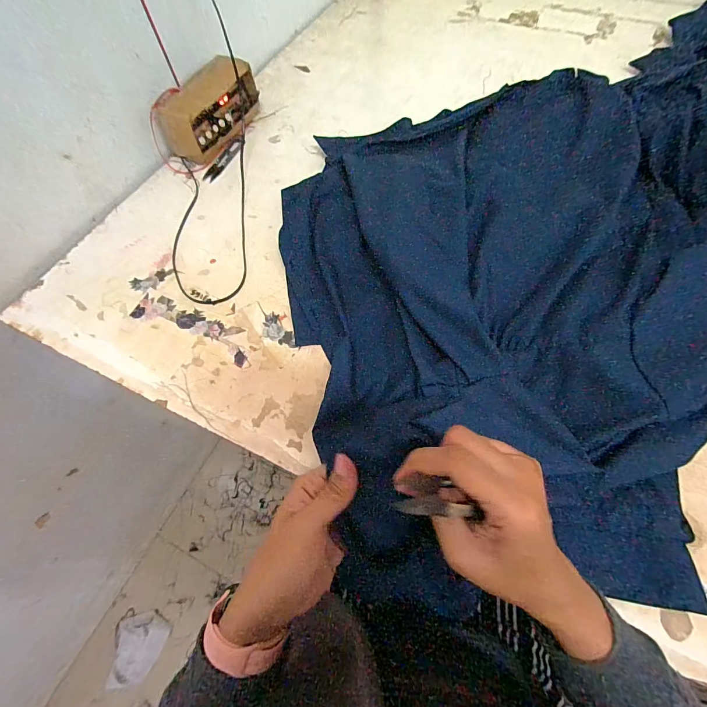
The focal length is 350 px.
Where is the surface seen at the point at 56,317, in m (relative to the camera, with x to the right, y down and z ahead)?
(-0.400, -0.048, 0.472)

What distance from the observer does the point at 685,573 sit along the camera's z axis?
0.307 metres

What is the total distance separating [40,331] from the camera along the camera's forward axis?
464 millimetres

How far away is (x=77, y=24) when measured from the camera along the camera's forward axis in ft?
1.445

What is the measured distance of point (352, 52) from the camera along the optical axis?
29.09 inches

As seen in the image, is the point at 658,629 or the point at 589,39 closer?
the point at 658,629

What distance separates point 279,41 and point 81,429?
2.947 ft

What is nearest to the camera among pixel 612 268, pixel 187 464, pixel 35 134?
pixel 612 268

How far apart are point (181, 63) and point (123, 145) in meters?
0.173

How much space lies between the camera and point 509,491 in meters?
0.193

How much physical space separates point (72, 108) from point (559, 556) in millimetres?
728

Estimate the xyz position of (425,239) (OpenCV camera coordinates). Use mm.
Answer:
(92, -146, 446)

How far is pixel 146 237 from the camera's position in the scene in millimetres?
529

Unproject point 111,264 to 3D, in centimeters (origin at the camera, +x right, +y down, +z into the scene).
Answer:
(-34.8, -12.9, 50.4)

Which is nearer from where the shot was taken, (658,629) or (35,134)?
(658,629)

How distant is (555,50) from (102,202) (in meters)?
0.906

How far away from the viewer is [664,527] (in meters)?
0.322

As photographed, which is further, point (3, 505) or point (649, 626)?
point (3, 505)

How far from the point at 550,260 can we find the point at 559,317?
7.2 centimetres

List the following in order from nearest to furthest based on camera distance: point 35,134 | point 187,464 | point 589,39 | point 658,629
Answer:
point 658,629 < point 35,134 < point 589,39 < point 187,464

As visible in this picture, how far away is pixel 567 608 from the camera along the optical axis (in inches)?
8.33

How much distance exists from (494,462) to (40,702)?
1273mm

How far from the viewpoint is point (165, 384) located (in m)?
0.429
